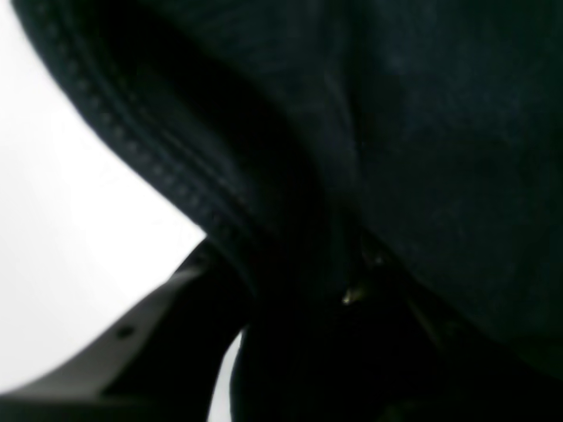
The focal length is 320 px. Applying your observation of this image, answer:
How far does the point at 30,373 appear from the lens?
0.21 meters

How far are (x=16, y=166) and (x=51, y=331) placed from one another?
0.10 metres

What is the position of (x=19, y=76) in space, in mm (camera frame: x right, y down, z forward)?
(-123, -63, 153)

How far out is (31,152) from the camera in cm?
16.4

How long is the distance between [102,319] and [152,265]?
51mm

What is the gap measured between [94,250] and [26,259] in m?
0.05

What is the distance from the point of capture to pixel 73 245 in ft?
0.56

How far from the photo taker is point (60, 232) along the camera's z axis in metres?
0.17

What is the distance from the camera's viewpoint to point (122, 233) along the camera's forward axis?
16.1 cm

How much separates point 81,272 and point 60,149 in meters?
0.07

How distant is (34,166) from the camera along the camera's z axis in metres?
0.17

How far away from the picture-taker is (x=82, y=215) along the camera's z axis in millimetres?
166

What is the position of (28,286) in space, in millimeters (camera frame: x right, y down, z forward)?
(-145, 43, 187)

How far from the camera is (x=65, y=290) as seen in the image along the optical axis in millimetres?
180

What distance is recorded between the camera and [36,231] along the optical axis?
17.6 centimetres

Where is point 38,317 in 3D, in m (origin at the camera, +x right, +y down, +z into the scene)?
(-0.144, 0.064, 0.192)
